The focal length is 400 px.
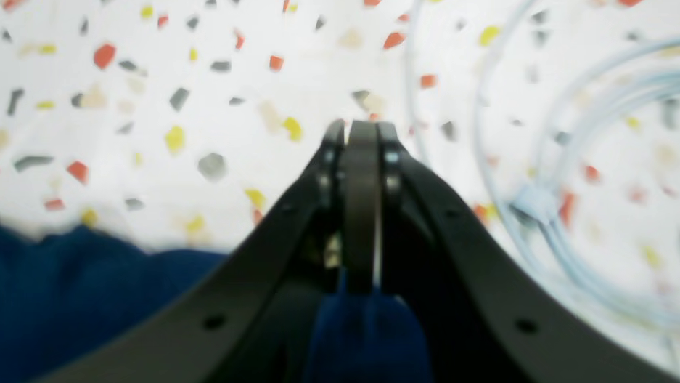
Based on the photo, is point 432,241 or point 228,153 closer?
point 432,241

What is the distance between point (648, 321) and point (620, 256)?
0.026 meters

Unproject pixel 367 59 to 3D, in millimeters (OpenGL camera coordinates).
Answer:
(13, 61, -183)

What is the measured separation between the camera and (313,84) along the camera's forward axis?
7.26 inches

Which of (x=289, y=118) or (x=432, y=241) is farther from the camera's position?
(x=289, y=118)

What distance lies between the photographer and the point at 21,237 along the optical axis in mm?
192

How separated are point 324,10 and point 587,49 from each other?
0.122 meters

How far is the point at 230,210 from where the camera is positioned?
0.181 metres

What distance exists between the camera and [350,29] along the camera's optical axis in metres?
0.186

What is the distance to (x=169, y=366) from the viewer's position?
2.04 inches

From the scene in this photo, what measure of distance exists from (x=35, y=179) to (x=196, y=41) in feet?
0.327

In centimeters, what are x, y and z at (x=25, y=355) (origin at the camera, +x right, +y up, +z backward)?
(-12.6, -6.5, -16.9)

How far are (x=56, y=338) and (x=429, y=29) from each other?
20.4 centimetres

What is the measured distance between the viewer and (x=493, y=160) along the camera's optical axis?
0.548 feet

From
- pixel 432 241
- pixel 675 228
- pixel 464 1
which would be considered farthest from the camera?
pixel 464 1

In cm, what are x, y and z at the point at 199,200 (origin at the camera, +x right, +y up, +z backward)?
(-6.2, -0.4, -18.4)

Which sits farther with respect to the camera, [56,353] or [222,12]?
[222,12]

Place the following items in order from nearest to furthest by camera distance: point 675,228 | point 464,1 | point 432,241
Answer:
point 432,241 < point 675,228 < point 464,1

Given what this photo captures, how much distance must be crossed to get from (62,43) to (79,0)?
0.082ft

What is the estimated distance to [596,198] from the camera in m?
0.158

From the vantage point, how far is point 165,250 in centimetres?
18.1

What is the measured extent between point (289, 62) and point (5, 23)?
155mm

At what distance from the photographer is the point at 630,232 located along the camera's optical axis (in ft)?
0.507
